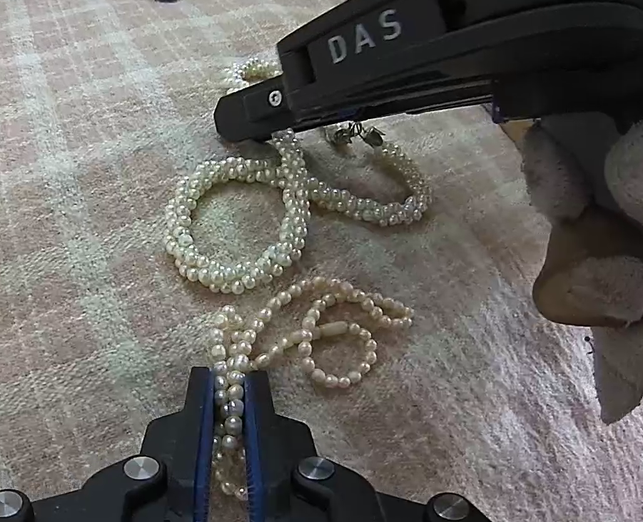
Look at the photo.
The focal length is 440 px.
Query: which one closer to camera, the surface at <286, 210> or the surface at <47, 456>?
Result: Of the surface at <286, 210> and the surface at <47, 456>, the shallower in depth is the surface at <47, 456>.
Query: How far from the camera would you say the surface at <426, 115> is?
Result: The camera depth at the surface at <426, 115> is 21.6 centimetres.
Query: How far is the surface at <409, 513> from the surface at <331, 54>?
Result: Measured point to point, the surface at <409, 513> and the surface at <331, 54> are 9.0 centimetres apart.
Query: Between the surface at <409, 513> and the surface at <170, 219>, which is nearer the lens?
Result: Of the surface at <170, 219> and the surface at <409, 513>, nearest the camera position is the surface at <409, 513>.
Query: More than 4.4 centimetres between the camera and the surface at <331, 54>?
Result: yes
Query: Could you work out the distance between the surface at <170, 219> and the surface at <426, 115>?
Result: Measured in 3D, the distance from the surface at <170, 219> to the surface at <426, 115> is 14.6 centimetres.
